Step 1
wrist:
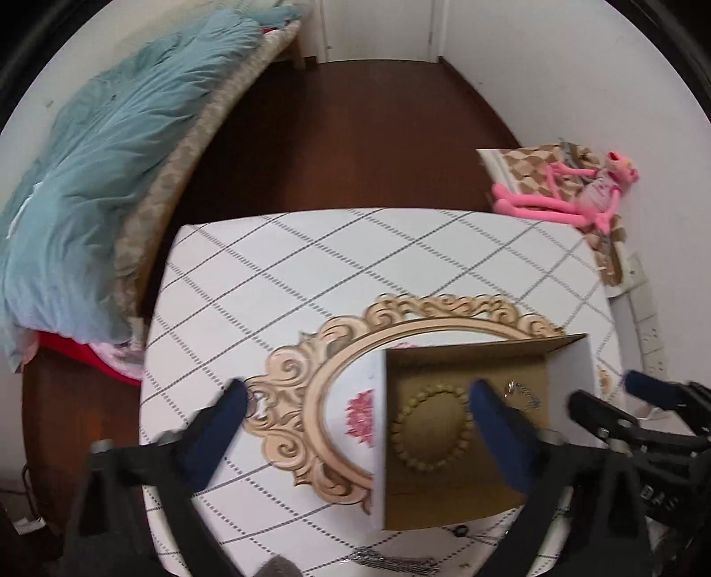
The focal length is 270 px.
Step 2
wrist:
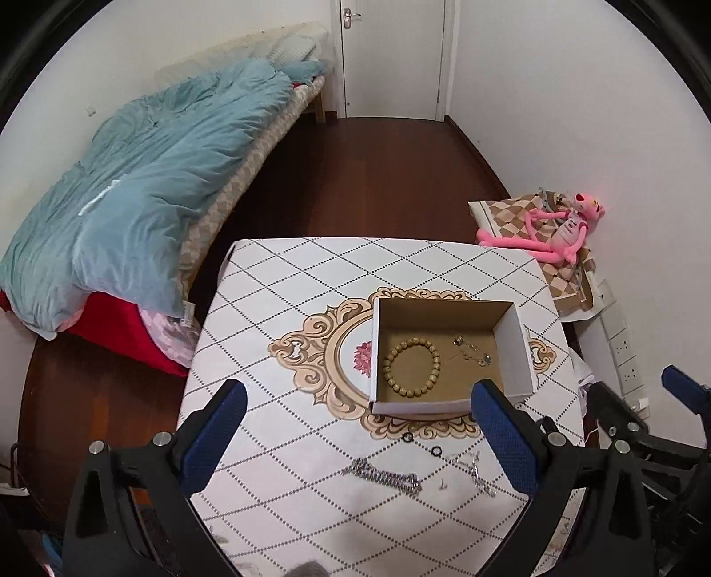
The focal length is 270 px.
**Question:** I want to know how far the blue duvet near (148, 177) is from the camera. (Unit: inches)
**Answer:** 14.7 inches

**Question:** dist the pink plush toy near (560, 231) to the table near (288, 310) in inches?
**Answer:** 32.6 inches

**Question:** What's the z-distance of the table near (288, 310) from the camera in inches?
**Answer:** 15.0 inches

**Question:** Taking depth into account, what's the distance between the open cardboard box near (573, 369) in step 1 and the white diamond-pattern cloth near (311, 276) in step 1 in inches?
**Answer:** 10.2 inches

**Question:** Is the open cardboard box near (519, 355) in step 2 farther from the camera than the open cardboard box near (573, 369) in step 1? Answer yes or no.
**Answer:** Yes

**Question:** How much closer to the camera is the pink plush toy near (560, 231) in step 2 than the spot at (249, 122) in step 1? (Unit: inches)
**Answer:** 17.9 inches

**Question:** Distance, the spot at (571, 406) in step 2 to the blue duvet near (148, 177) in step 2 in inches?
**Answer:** 32.3 inches

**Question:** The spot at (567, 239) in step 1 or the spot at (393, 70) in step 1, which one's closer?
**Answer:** The spot at (567, 239) in step 1

